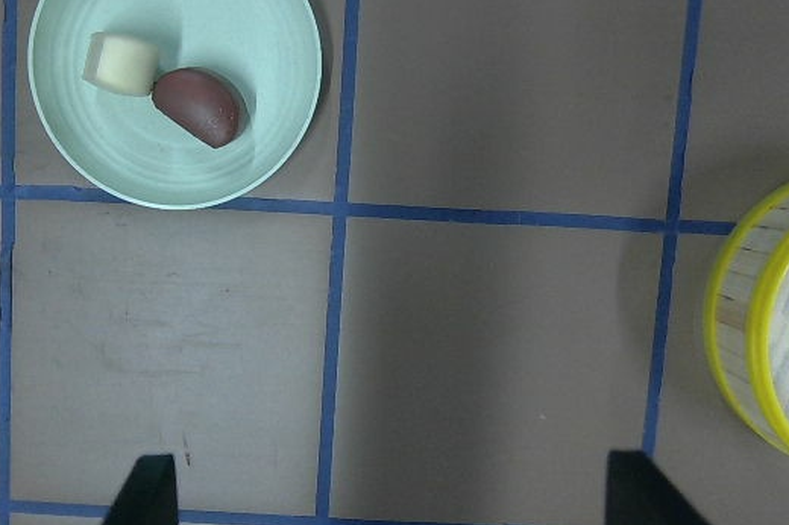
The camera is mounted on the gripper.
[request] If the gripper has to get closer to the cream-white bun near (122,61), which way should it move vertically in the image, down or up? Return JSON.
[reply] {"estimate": "up"}
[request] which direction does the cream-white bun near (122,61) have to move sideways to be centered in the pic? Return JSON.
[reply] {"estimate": "right"}
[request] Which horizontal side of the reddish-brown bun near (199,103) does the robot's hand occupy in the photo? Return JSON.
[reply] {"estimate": "right"}
